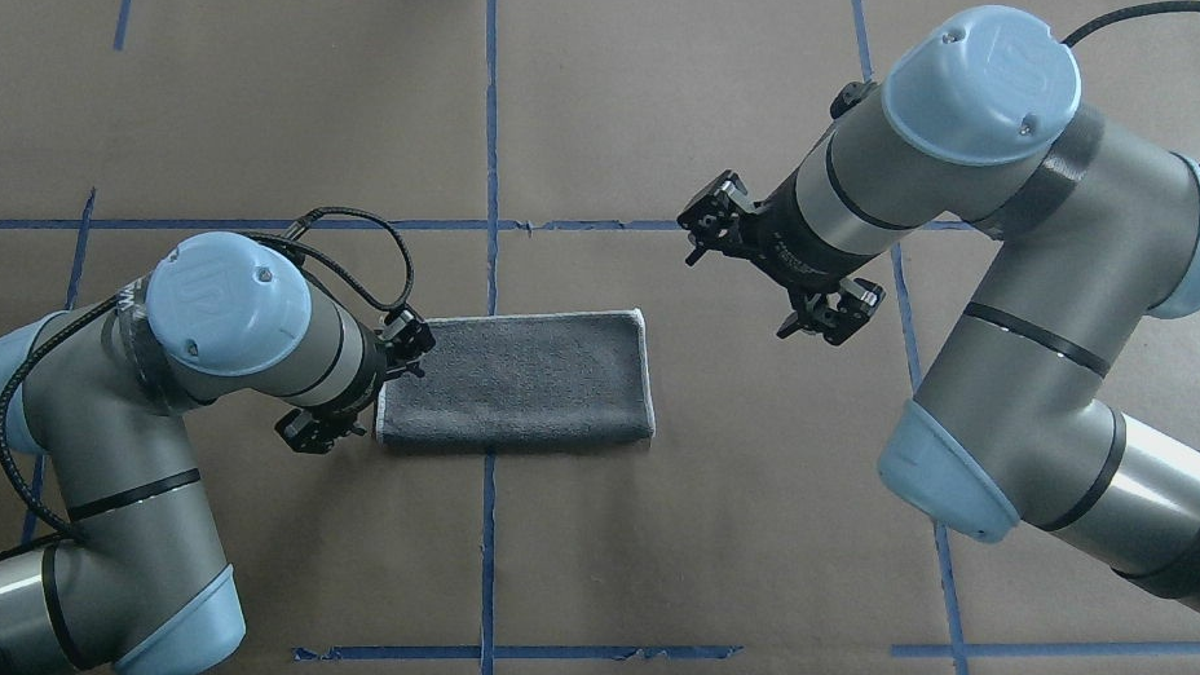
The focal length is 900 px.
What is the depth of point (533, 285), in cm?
87.4
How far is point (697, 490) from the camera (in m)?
0.81
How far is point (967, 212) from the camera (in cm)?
47.1
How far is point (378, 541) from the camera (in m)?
0.79
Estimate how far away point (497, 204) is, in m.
0.91
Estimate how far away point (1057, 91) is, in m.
0.41
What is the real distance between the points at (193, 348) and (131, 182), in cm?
50.8
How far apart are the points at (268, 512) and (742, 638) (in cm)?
42.2
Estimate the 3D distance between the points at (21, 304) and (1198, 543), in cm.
91.5
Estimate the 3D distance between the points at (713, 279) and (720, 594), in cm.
29.5
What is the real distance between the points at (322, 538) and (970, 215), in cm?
56.8
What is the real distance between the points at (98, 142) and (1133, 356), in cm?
103.5
